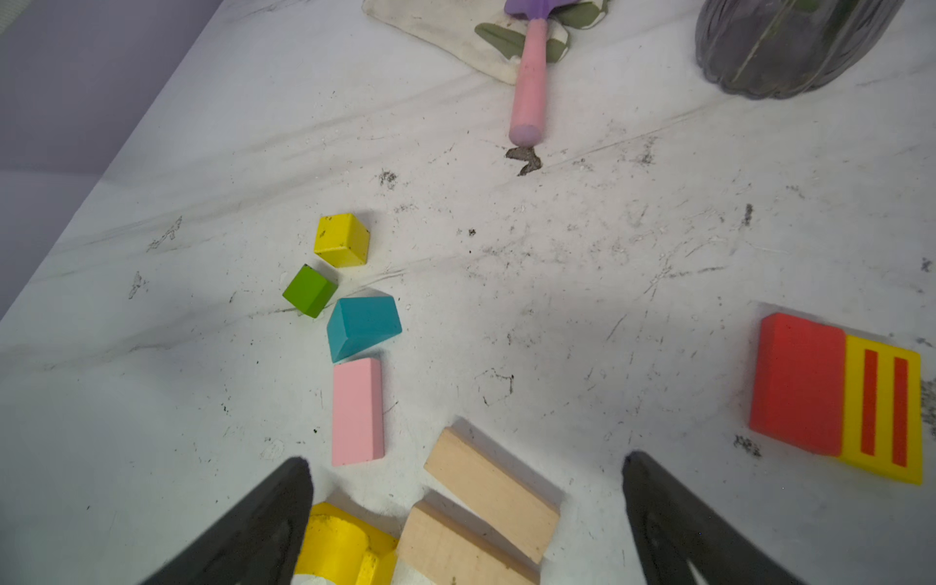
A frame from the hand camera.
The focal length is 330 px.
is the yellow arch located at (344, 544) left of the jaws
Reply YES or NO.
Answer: YES.
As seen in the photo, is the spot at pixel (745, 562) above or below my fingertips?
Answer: Below.
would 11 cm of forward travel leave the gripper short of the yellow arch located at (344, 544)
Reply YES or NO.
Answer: NO.
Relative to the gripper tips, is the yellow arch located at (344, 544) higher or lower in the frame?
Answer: Lower.
